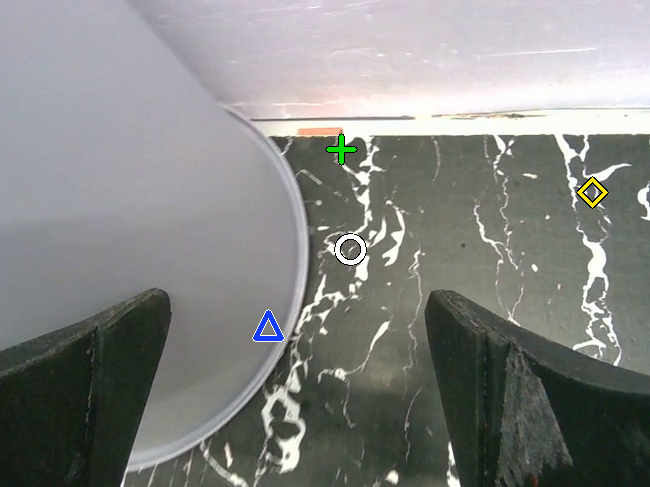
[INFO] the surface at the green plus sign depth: 28.4 cm.
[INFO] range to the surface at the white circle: 26.3 cm.
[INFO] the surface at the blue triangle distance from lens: 25.9 cm.
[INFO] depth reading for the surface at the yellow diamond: 24.4 cm.
